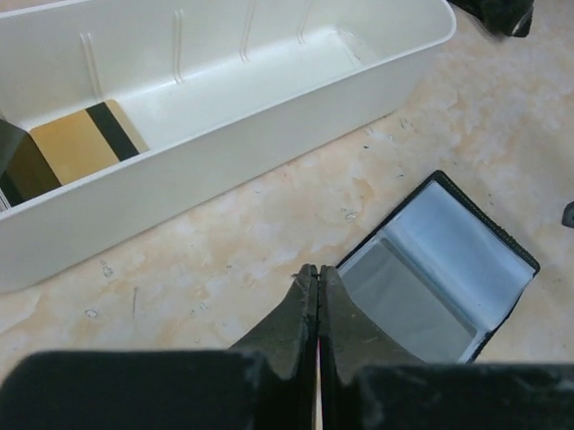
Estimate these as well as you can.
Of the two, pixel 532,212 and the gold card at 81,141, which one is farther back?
Pixel 532,212.
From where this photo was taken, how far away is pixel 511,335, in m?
0.284 m.
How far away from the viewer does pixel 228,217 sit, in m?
0.279 m.
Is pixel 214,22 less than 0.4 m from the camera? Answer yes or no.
Yes.
